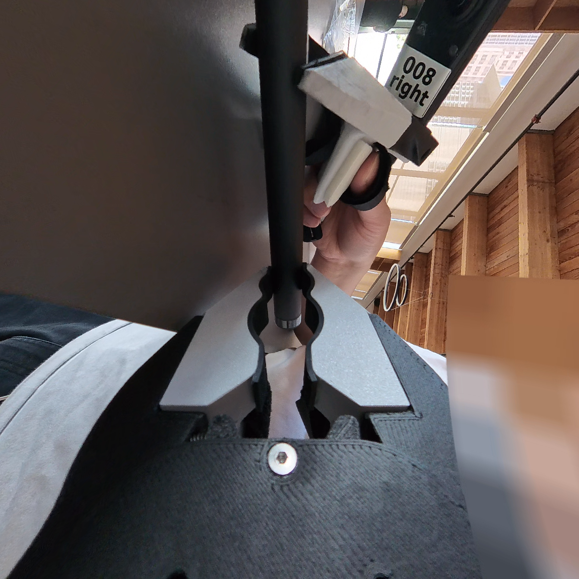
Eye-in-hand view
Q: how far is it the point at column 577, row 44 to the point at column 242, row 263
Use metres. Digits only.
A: 4.195
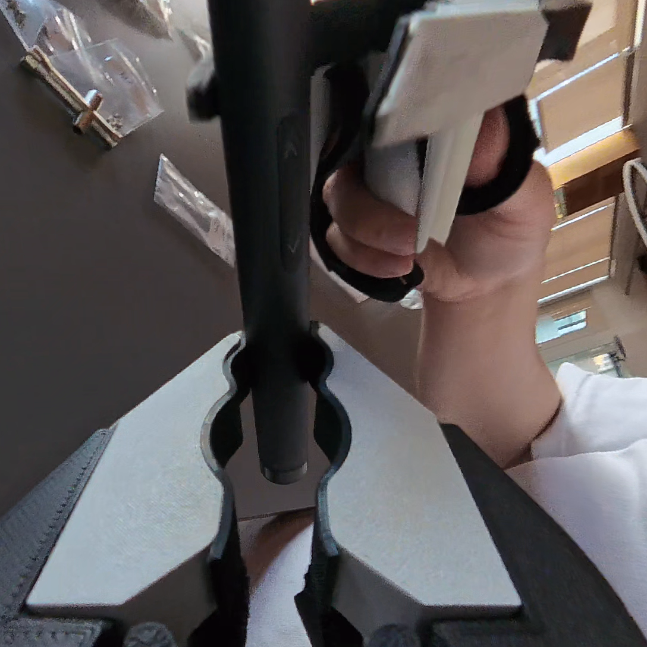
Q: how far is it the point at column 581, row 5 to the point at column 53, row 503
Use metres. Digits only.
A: 0.161
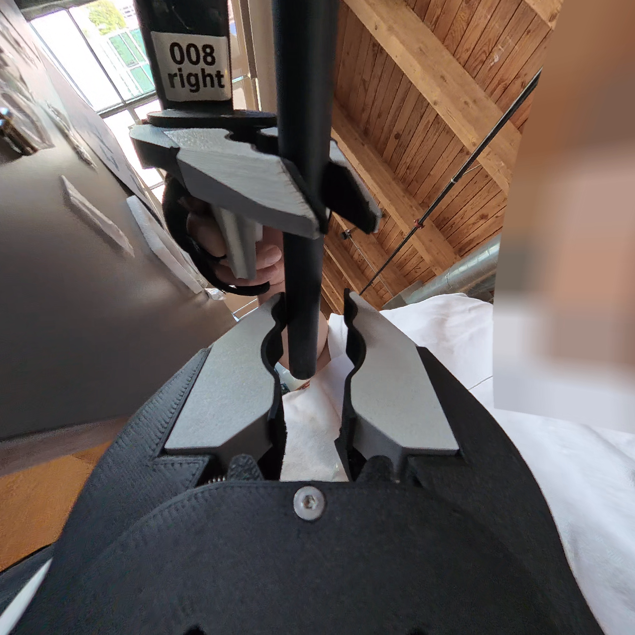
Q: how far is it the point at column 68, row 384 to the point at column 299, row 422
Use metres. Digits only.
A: 0.206
